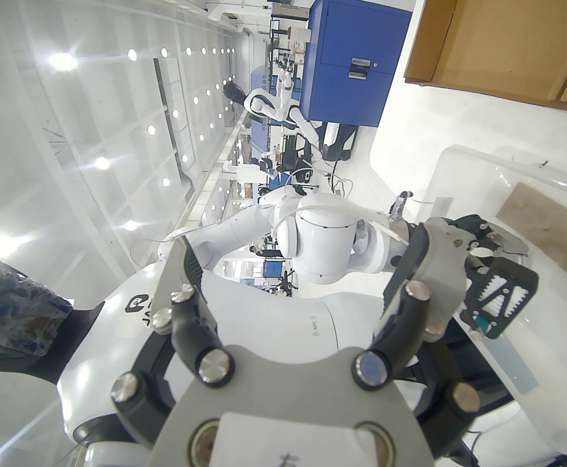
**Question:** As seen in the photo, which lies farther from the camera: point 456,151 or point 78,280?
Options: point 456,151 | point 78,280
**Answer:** point 78,280

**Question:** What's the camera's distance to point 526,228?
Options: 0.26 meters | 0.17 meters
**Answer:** 0.26 meters

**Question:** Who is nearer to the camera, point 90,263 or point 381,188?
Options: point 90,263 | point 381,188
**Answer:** point 381,188

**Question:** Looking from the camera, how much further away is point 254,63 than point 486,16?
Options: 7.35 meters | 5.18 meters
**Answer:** 5.18 meters

